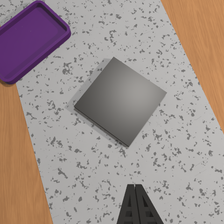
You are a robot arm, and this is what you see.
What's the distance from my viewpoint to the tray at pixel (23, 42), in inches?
Approximately 15.0 inches
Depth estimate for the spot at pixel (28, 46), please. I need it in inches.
Approximately 14.9 inches
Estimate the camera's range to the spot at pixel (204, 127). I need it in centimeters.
Approximately 35.4 centimeters
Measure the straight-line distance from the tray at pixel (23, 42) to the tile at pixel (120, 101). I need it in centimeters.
Approximately 20.0 centimeters
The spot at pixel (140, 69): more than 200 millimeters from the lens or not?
Yep
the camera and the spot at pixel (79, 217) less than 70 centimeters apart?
Yep
